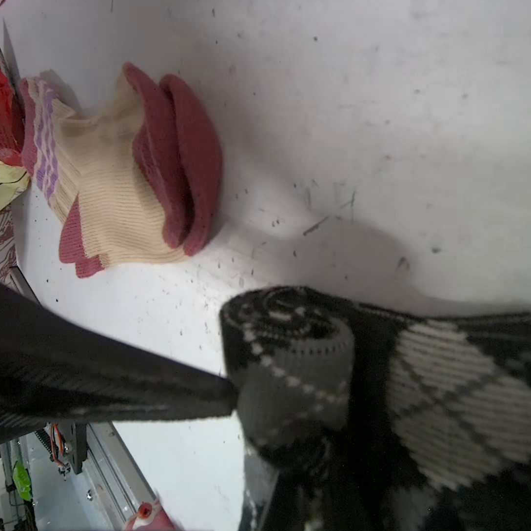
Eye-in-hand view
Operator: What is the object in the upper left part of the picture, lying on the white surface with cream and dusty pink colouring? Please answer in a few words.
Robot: A folded pair of socks
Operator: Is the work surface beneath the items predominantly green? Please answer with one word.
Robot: No
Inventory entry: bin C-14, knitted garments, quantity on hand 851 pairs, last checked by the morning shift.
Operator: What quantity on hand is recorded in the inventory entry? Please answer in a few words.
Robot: 851 pairs
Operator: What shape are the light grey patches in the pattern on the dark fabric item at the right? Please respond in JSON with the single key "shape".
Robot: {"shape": "diamond"}
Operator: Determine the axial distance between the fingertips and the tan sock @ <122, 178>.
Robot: about 120 mm
